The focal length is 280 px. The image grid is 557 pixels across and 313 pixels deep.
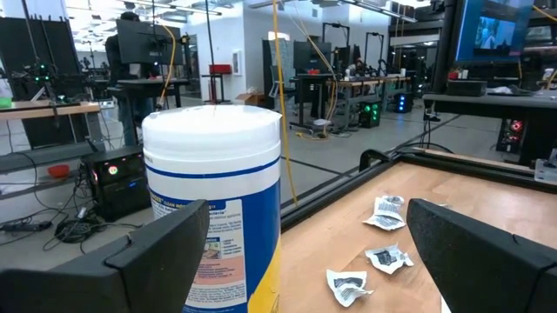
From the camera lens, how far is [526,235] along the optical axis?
0.428 metres

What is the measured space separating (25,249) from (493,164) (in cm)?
227.9

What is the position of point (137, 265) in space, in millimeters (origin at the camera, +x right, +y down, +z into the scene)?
(-33, 24, 64)

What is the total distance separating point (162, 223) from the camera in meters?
0.083

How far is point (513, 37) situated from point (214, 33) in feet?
18.503

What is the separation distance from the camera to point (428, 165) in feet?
2.363

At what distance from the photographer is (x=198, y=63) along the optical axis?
5755 mm

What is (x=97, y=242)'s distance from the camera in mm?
1712

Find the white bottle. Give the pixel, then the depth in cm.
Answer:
[213,191], 18.4 cm

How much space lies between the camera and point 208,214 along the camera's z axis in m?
0.110

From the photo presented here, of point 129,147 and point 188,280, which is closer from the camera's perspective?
point 188,280

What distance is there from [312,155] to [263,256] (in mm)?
3290

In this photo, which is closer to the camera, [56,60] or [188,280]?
[188,280]

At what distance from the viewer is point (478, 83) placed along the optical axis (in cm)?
98.5

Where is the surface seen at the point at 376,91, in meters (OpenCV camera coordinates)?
(1.761, -1.243, 5.173)

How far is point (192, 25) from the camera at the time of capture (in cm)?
549.0

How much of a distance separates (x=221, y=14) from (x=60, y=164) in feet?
15.613

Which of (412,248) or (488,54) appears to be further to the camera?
(488,54)
